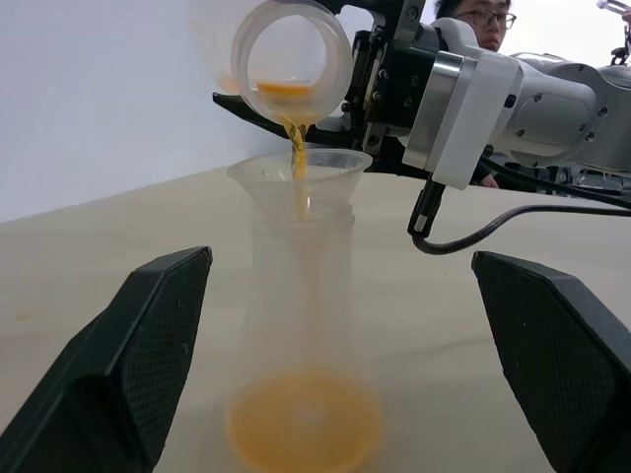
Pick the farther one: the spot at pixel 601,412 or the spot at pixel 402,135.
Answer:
spot at pixel 402,135
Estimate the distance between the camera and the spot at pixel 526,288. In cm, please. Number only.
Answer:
7.9
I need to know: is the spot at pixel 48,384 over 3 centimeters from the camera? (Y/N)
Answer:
Y
